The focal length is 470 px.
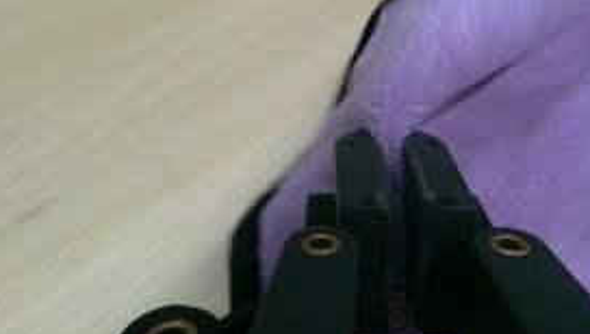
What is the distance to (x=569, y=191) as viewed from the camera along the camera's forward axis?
16.0 cm

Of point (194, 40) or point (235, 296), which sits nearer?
point (235, 296)

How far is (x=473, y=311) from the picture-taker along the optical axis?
0.241 feet

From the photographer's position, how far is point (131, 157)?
0.610 feet

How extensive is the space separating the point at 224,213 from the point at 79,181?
0.057 metres

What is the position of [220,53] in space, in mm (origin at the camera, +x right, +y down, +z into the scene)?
(-32, -51, 209)

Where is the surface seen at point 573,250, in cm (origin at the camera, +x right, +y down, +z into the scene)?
(9.3, 2.8, 14.9)

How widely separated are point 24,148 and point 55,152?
0.013 meters

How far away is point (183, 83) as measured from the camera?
202mm

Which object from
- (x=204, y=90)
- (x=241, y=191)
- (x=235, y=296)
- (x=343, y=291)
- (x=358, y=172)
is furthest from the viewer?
(x=204, y=90)

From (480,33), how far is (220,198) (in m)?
0.110

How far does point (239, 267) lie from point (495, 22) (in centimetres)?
12.3

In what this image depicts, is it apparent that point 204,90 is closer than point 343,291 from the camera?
No

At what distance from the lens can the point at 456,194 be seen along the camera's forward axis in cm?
7.7

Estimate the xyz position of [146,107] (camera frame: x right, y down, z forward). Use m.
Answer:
(-0.060, -0.025, 0.197)

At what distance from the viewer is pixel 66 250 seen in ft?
0.557

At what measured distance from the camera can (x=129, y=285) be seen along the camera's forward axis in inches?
6.37

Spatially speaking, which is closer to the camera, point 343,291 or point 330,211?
point 343,291

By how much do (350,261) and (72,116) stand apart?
0.544 ft

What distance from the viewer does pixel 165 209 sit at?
0.174m

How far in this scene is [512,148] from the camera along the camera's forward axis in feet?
0.556

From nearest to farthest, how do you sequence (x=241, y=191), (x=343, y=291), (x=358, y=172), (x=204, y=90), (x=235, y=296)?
1. (x=343, y=291)
2. (x=358, y=172)
3. (x=235, y=296)
4. (x=241, y=191)
5. (x=204, y=90)

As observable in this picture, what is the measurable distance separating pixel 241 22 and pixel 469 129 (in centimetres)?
11.4
